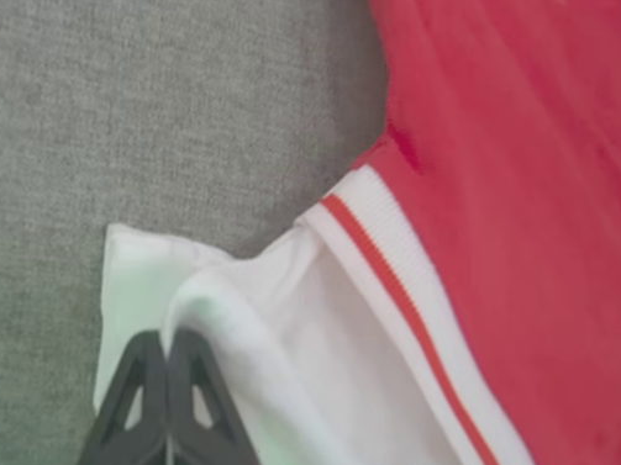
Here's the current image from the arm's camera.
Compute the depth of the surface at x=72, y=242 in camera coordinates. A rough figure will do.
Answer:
about 0.11 m
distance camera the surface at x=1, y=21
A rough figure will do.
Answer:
about 0.11 m
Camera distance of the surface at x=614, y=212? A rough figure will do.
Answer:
about 0.19 m
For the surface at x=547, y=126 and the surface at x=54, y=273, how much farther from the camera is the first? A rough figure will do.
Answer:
about 0.07 m
